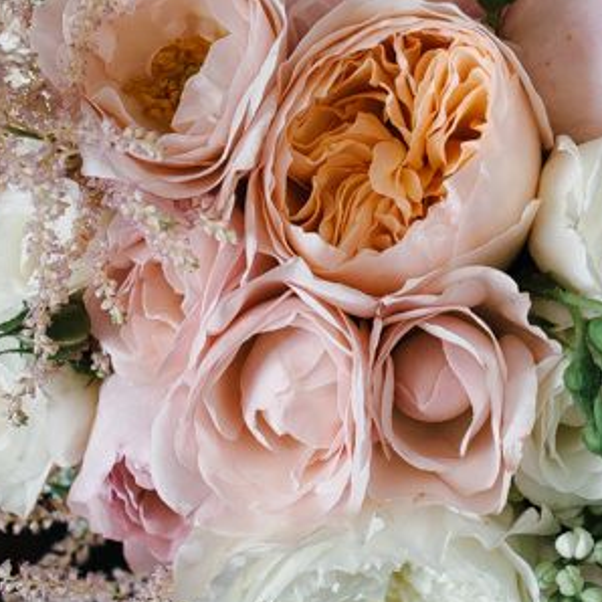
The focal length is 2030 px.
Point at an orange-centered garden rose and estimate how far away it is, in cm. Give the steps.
Position in the image: (398, 148)
Edge pixels: (279, 257), (504, 45)
Apparent span = sqrt((504 - 279)^2 + (257 - 45)^2) = 309 px
Actual span ≈ 7.0 cm
Distance = focal length * actual span / apparent span = 2030 * 7.0 / 309 = 46.0 cm
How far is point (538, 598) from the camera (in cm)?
46.8
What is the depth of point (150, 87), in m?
0.482
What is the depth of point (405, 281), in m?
0.454
